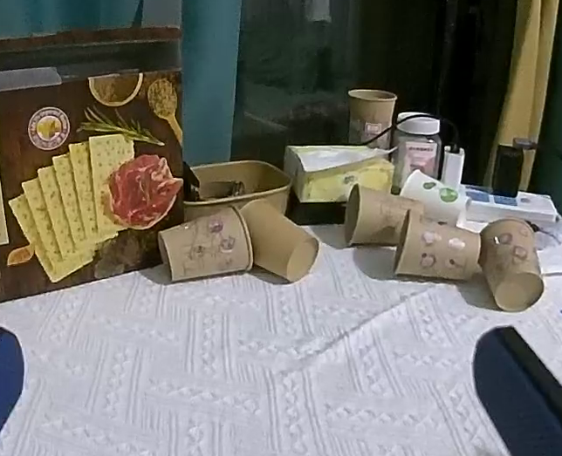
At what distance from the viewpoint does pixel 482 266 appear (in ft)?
1.835

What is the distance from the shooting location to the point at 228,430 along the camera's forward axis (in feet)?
1.244

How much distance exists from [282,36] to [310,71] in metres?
0.131

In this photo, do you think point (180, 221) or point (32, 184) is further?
point (180, 221)

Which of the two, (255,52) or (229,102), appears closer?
(229,102)

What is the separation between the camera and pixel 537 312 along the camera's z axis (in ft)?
1.725

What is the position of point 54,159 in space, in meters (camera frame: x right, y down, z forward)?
(-0.215, -0.062, 0.477)

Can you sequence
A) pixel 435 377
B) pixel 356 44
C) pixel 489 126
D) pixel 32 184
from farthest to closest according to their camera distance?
1. pixel 356 44
2. pixel 489 126
3. pixel 32 184
4. pixel 435 377

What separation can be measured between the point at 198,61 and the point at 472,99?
84.9 centimetres

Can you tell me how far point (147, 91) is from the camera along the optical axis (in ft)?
1.687

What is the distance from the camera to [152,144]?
1.767ft

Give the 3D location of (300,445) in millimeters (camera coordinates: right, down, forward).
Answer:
(16, 159, 368)

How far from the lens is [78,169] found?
0.497m

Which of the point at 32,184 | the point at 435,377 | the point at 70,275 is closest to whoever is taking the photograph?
the point at 435,377

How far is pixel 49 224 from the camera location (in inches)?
19.60

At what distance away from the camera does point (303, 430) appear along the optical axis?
38.3 centimetres

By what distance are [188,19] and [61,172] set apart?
250mm

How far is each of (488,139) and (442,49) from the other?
24.7cm

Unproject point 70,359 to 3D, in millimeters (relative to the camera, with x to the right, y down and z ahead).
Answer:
(-180, 118, 432)

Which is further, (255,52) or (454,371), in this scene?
(255,52)

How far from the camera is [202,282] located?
1.861 ft

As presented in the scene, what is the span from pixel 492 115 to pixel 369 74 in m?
0.375

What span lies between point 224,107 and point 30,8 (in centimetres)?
28.2
